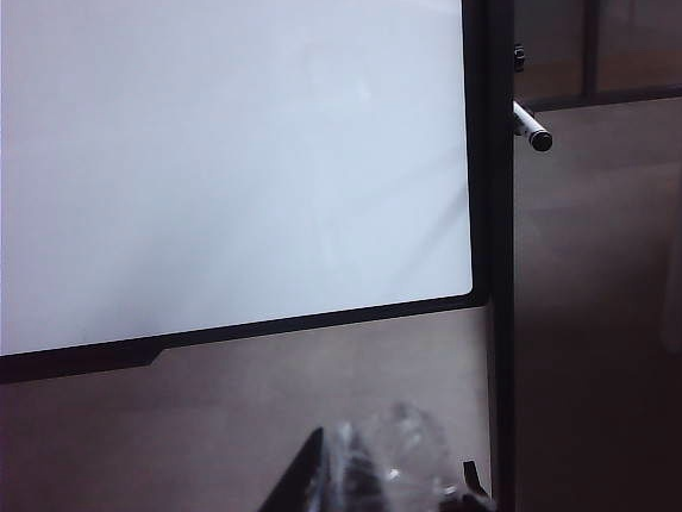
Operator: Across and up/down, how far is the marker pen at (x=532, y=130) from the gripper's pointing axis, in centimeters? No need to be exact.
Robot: Right: 12 cm, then down: 9 cm.
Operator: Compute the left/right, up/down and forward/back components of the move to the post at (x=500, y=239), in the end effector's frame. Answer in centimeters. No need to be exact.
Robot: Right: 11 cm, then down: 19 cm, then forward: 36 cm.
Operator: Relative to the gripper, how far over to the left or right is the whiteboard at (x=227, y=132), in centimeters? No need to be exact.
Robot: Left: 13 cm.
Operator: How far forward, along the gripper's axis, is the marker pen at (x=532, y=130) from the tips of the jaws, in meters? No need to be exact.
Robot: 0.36 m.
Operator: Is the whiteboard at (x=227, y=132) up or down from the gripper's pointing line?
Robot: Down.
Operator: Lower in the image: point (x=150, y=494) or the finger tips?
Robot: Point (x=150, y=494).
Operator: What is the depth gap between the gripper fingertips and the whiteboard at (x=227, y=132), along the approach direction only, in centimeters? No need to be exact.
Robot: 36 cm.
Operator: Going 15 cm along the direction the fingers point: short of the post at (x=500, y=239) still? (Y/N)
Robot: Y.
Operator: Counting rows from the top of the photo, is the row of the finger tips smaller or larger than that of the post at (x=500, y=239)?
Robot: Larger.
